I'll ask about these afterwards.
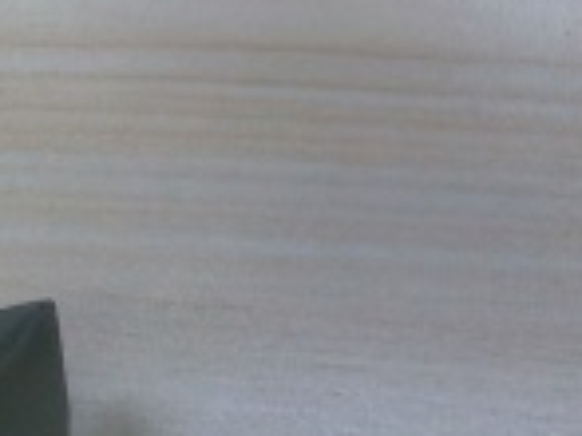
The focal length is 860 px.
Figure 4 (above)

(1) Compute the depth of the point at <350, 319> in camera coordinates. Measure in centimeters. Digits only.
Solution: 11.0
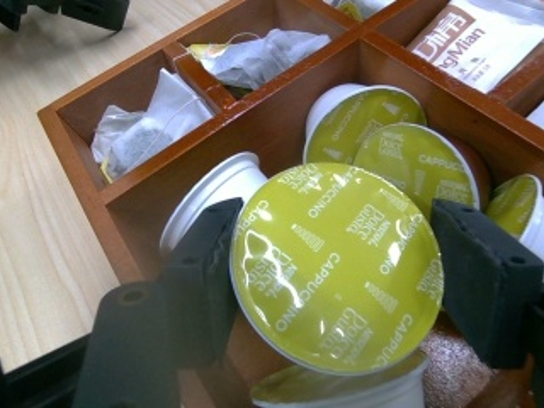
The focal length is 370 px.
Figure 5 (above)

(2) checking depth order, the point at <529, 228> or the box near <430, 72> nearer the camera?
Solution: point at <529, 228>
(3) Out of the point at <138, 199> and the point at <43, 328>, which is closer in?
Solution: point at <138, 199>
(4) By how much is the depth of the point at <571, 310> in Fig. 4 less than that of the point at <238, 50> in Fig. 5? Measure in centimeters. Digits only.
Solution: 5.1
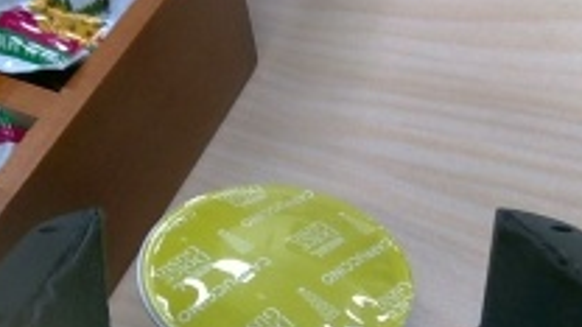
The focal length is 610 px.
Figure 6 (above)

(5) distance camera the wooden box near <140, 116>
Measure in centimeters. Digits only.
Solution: 14.5
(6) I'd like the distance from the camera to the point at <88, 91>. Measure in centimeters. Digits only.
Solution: 12.6
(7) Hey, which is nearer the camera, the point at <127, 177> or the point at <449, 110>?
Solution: point at <127, 177>
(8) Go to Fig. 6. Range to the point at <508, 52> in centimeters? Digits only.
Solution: 18.7
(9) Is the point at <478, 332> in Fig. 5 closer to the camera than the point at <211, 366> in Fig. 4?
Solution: Yes.
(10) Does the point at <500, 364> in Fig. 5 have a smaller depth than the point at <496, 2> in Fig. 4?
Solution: Yes.
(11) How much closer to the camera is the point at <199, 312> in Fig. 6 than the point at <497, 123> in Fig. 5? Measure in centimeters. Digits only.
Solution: 2.9
